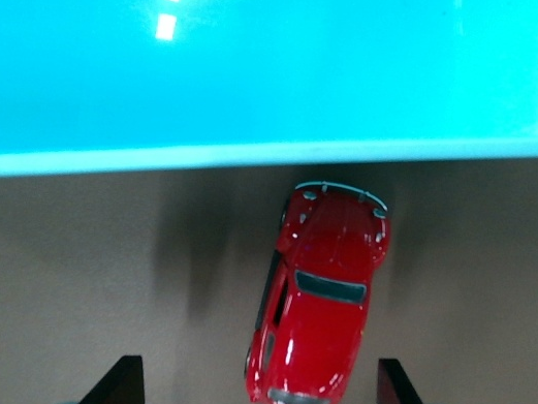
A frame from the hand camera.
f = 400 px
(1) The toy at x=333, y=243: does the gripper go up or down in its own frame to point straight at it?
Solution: The gripper should go up.
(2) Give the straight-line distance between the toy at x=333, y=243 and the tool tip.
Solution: Around 5.8 cm, I'd say.
